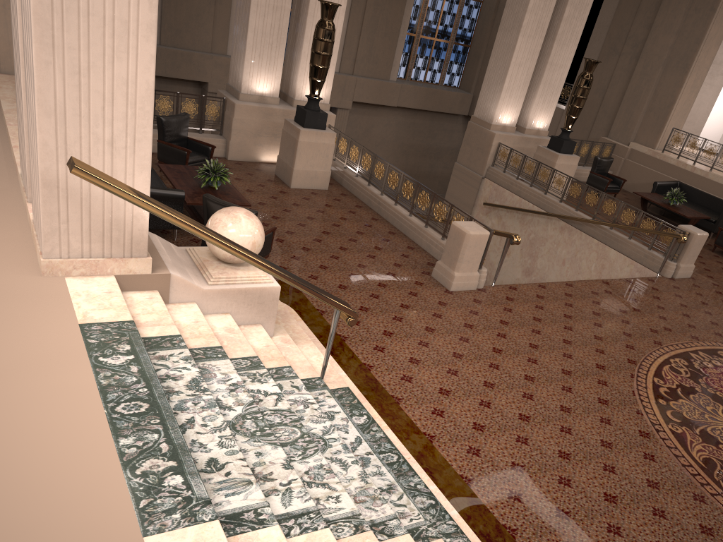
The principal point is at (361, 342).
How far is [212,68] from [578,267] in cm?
1085

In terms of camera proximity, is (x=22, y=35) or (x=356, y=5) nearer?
(x=22, y=35)

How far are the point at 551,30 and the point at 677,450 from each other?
10.7m

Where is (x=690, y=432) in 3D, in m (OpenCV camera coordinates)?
(3.34, 0.91, 6.32)

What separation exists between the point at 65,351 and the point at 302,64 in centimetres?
885

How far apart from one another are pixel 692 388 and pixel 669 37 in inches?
457

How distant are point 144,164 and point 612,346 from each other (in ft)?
19.2

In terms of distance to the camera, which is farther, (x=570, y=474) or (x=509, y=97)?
(x=509, y=97)

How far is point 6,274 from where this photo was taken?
4.25 metres

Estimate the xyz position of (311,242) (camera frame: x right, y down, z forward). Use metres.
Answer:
(-0.69, -1.37, 8.50)

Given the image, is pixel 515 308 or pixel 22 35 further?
pixel 515 308

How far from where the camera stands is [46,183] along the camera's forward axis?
159 inches

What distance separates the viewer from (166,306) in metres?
4.86

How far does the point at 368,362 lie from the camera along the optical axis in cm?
614

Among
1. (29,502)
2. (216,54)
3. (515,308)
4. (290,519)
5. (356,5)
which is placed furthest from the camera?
(356,5)

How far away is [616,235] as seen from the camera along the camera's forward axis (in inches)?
443

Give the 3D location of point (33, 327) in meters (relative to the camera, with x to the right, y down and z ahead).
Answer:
(-2.00, -0.09, 3.80)

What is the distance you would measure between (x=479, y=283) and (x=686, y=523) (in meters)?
4.11

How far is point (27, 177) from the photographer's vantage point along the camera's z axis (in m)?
4.93

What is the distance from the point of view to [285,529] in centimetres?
320

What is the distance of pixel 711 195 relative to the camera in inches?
555

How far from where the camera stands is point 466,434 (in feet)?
17.9

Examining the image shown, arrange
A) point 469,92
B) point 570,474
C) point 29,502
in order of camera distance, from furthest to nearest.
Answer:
point 469,92
point 570,474
point 29,502
